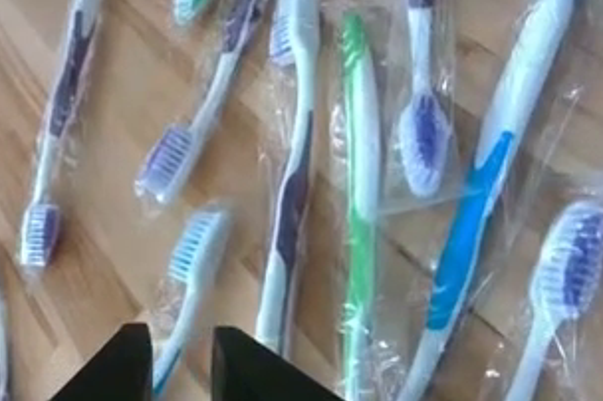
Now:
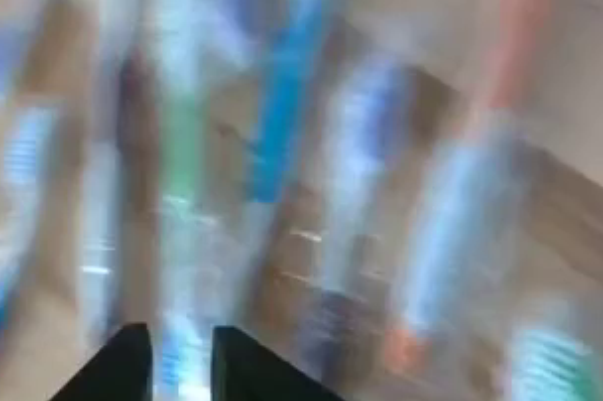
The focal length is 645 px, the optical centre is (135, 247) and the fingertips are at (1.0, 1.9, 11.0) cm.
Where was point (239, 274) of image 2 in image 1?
out of view
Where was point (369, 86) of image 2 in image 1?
[572, 233]
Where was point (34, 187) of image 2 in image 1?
[194, 282]
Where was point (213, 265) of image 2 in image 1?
[384, 389]
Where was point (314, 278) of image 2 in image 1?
out of view
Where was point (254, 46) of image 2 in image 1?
[436, 176]
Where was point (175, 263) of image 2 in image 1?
[343, 381]
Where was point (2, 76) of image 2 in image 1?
[170, 175]
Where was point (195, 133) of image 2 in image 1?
[370, 251]
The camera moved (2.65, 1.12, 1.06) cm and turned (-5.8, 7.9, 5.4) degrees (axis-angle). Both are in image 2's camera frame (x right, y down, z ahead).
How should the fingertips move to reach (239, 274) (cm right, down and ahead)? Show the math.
Match in image 1: out of view, so can't triangulate
Depth ≈ 19.2 cm
Right of the camera = (x − centre x) × depth ÷ focal length = (239 − 135) × 19.2 ÷ 645 = 3.1 cm
Down from the camera = (y − centre y) × depth ÷ focal length = (274 − 247) × 19.2 ÷ 645 = 0.8 cm
From the fingertips = (right, down, depth) − fingertips = (3.1, 0.8, 19.2) − (1.0, 1.9, 11.0) = (2.1, -1.1, 8.2) cm
Between the fingers? no
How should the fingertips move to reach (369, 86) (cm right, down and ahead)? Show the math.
Match in image 1: (572, 233)
Lens distortion: small
Without the rotation = (572, 233) rotated by (5.8, -7.9, -5.4) degrees = (450, 137)
Shift in x = 450 − 369 = 81 px
Pixels from centre = 450 − 135 = 315 px
Depth = (focal length × move right − pixels from centre × move ahead) ÷ shift = (645 × 2.65 − 315 × 1.06) ÷ 81 = (1709.25 − 333.9) ÷ 81 = 1375.35 ÷ 81 = 17.0 cm
Right of the camera = (x − centre x) × depth ÷ focal length = (369 − 135) × 17.0 ÷ 645 = 6.2 cm
Down from the camera = (y − centre y) × depth ÷ focal length = (86 − 247) × 17.0 ÷ 645 = -4.2 cm
From the fingertips = (right, down, depth) − fingertips = (6.2, -4.2, 17.0) − (1.0, 1.9, 11.0) = (5.2, -6.1, 6.0) cm
Between the fingers? no
